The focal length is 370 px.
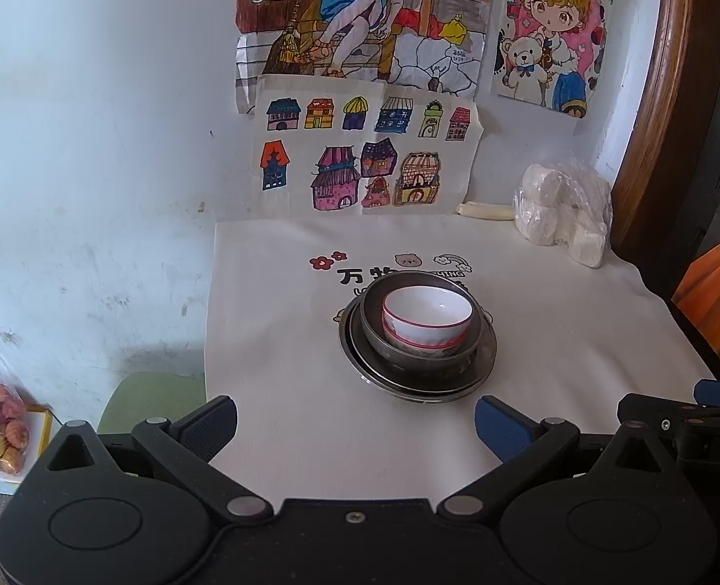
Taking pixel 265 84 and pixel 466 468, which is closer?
pixel 466 468

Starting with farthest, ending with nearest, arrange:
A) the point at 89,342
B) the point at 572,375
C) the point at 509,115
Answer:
1. the point at 89,342
2. the point at 509,115
3. the point at 572,375

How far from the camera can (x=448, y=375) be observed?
342 mm

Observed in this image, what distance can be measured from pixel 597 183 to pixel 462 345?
49.7cm

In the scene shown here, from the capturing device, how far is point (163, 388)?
0.61m

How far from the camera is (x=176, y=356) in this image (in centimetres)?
72.7

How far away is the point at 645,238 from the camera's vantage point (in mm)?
638

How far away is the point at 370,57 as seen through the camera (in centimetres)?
45.7

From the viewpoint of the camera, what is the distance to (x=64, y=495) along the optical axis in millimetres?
46

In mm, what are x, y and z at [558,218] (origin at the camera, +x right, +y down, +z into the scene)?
(359, -138, 594)

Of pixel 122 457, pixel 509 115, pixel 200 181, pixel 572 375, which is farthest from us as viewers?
pixel 509 115

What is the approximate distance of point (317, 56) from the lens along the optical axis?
1.448 feet

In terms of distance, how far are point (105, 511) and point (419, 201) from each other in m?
0.65

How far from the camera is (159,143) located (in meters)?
0.45

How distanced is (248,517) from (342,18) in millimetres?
549

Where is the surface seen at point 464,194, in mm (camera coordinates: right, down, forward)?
(193, -182, 653)

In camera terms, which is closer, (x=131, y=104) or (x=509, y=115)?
(x=131, y=104)

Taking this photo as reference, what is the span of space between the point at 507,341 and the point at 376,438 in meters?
0.22

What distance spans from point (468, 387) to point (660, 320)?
462 mm

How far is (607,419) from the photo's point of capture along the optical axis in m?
0.35

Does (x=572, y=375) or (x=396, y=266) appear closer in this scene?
(x=572, y=375)

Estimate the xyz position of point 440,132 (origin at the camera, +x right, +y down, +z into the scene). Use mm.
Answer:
(133, -266, 564)

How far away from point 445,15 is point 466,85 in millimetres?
125
